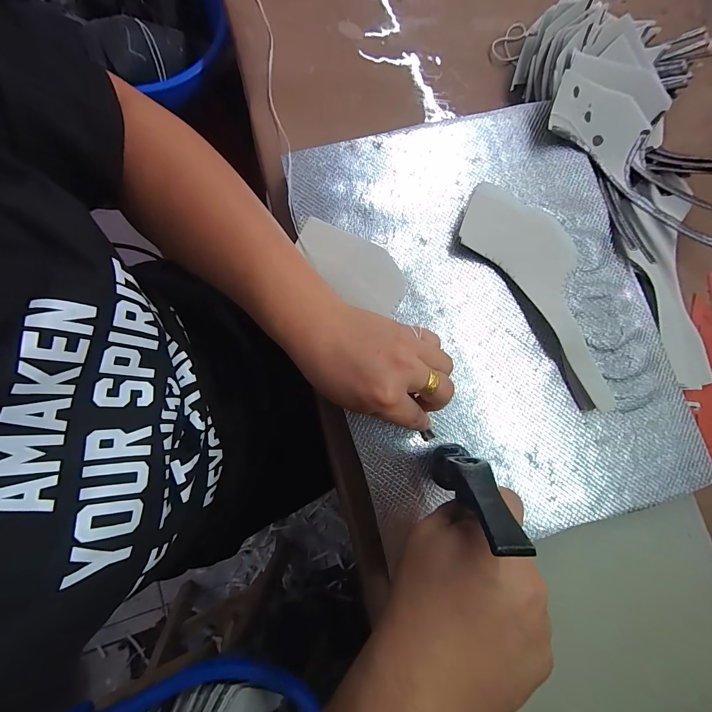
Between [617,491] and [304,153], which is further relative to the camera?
[304,153]

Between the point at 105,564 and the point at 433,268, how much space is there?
308mm

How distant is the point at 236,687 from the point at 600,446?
1.451ft

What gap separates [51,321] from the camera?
0.16m

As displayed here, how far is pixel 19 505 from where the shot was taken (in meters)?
0.15

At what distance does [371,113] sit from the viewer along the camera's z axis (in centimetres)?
37.1

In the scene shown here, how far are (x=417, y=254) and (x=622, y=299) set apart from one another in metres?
0.20

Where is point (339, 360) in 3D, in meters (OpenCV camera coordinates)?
(-0.011, 0.003, 0.225)

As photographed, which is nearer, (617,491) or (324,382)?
(324,382)

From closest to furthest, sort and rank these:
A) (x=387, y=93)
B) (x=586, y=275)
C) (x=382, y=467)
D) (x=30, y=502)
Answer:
(x=30, y=502), (x=382, y=467), (x=586, y=275), (x=387, y=93)

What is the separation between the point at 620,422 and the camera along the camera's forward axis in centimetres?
29.6

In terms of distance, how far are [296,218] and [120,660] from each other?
1.20 meters

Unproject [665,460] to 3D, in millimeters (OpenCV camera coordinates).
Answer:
(276, 93, 292)

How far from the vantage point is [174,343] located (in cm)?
25.9

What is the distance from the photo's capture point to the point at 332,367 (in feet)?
0.75

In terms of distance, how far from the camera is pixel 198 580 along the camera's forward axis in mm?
897

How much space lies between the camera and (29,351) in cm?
14.9

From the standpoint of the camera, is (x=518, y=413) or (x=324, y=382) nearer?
(x=324, y=382)

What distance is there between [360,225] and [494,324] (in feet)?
0.52

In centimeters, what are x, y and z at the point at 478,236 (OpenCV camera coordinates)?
(11.3, -10.9, 30.2)

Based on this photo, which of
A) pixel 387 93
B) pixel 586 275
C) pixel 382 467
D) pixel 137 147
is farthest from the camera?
pixel 387 93

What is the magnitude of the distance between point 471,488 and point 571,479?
0.550 feet

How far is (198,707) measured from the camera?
33.9 centimetres
